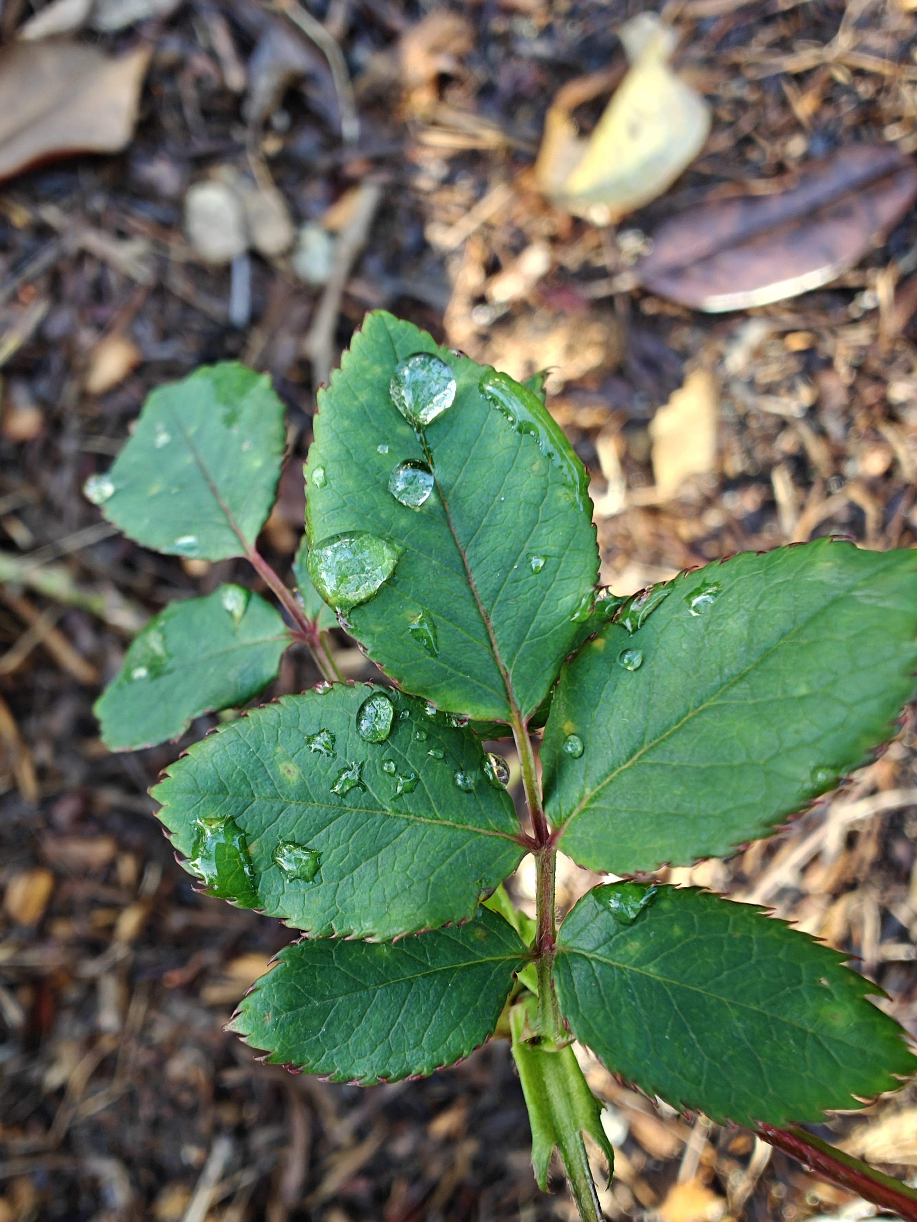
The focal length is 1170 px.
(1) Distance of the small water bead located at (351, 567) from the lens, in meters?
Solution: roughly 0.112 m
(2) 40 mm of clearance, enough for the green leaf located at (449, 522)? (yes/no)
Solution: yes
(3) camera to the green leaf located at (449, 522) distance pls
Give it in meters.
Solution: roughly 0.116 m
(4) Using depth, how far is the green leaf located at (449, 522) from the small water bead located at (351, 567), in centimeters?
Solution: roughly 1.1 cm
